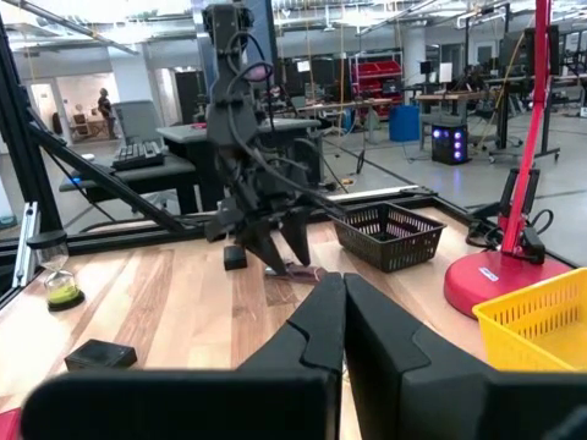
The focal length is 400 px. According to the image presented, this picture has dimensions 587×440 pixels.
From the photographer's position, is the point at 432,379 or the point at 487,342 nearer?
the point at 432,379

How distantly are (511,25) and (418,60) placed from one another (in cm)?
107.8

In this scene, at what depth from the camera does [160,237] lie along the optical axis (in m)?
0.750

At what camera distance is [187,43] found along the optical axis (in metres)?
4.041

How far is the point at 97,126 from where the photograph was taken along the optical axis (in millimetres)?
4006

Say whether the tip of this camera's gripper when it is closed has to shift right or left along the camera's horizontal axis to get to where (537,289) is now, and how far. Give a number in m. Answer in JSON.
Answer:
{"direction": "right", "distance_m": 0.213}

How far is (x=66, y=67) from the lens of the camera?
12.574 feet

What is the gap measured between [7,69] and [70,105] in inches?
148.66

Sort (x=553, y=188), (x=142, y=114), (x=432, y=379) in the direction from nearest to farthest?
1. (x=432, y=379)
2. (x=142, y=114)
3. (x=553, y=188)

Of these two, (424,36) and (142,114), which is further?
(424,36)

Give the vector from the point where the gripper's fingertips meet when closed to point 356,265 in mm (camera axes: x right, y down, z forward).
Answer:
(78, 47, 466)

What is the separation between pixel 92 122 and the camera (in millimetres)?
3986

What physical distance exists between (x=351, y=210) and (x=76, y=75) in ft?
13.352

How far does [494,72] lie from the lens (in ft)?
14.242

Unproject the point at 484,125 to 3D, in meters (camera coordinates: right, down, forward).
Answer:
(2.424, -1.197, 4.945)

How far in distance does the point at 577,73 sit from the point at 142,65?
5.031 metres

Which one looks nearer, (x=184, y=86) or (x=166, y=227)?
(x=166, y=227)

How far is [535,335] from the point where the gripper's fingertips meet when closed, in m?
0.348

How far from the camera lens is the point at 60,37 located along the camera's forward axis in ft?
12.335

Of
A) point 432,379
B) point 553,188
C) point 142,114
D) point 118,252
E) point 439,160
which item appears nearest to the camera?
point 432,379

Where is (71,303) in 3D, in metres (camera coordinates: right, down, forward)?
(-0.299, 0.113, 0.542)

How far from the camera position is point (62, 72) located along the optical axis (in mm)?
3831

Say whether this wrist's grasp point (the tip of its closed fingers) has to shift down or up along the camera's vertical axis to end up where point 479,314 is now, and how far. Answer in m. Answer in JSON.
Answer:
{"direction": "down", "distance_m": 0.061}

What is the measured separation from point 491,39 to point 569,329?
515.7cm

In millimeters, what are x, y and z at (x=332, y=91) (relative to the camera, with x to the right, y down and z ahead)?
(422, -1393, 4305)

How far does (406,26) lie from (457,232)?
4571 mm

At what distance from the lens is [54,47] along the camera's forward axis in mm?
3776
